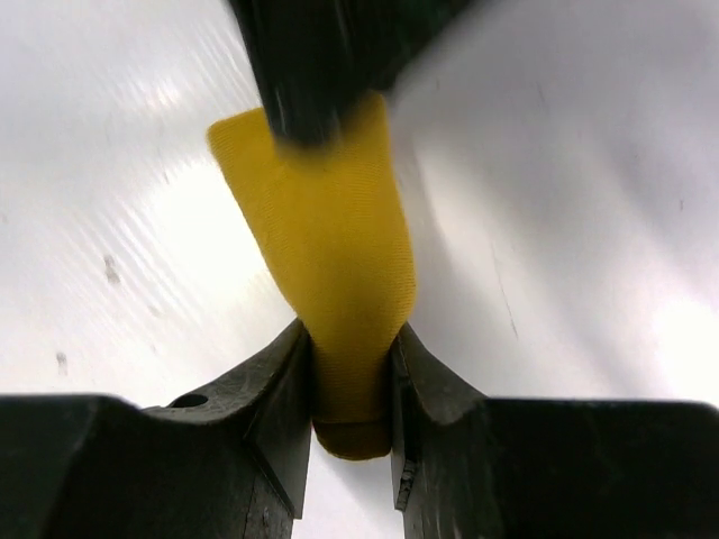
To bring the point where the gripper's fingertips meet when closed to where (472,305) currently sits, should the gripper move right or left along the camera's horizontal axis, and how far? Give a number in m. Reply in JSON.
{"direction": "right", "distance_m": 0.042}

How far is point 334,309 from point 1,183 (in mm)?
135

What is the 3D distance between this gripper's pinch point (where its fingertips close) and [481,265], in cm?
4.9

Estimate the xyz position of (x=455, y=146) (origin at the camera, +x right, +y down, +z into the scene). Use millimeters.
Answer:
(29, -41, 149)

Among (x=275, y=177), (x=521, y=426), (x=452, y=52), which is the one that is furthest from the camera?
(x=452, y=52)

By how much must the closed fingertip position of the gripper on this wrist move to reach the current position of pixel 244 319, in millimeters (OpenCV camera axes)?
(-40, 0, 11)

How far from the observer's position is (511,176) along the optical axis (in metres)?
0.150

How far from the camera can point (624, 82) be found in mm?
144

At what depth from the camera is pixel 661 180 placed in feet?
0.487

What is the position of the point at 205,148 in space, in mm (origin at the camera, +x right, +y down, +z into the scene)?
(-56, -41, 152)

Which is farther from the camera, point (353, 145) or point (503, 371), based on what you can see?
point (503, 371)

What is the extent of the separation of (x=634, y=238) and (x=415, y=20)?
0.120m

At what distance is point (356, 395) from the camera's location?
11.7cm

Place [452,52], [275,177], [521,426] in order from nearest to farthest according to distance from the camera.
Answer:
[521,426] < [275,177] < [452,52]

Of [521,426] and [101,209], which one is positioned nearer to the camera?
[521,426]

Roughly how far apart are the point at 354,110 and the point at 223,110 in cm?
8.0

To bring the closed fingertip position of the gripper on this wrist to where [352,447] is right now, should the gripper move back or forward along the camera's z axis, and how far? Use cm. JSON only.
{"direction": "back", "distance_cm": 3.0}

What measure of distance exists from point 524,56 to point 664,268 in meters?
0.088

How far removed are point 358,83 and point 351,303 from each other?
0.053 meters

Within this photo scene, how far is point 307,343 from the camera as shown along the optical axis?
11.7 cm

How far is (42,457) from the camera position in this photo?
0.105 feet

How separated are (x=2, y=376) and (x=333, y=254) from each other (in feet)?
0.485

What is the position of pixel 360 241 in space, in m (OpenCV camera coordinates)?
(-0.002, -0.006, 0.112)

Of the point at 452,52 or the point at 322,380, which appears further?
the point at 452,52

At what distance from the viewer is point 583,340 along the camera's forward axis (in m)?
0.157

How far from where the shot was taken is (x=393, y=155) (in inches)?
5.91

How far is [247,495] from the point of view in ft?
0.220
